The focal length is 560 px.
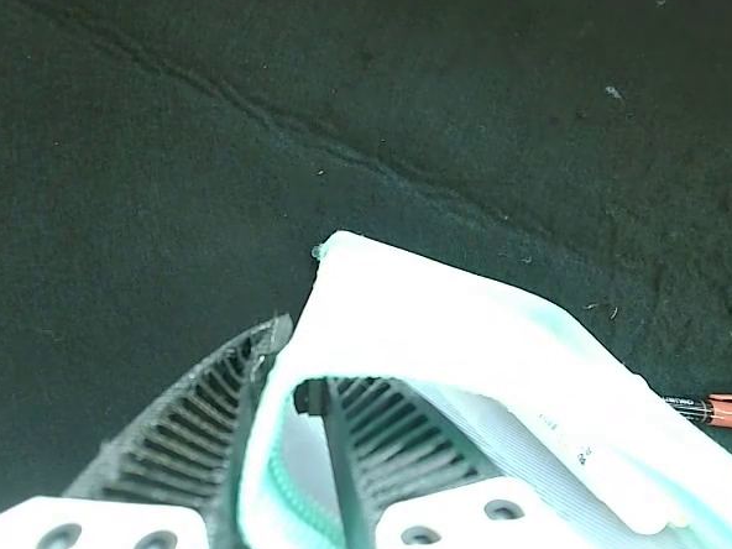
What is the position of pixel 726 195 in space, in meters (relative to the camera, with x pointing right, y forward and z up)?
(0.157, 0.248, 0.034)

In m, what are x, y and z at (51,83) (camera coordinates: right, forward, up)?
(-0.155, 0.273, 0.094)

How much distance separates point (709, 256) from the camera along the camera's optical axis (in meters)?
0.25

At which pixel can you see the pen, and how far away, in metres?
(722, 408), 0.246 metres

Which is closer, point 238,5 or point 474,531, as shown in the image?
point 474,531

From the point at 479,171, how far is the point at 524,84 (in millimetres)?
45

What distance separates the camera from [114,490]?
0.276 feet

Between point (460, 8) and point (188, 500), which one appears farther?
point (460, 8)

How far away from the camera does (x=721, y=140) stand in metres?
0.25

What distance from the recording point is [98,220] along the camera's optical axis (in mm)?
268

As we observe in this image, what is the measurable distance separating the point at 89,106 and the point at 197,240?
0.09 metres

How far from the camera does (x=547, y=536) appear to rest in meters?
0.08

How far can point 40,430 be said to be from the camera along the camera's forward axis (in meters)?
0.27

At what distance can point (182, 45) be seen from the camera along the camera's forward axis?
0.889ft

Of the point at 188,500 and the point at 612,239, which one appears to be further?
the point at 612,239

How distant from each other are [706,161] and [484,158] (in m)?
0.10

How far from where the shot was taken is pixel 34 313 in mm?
268
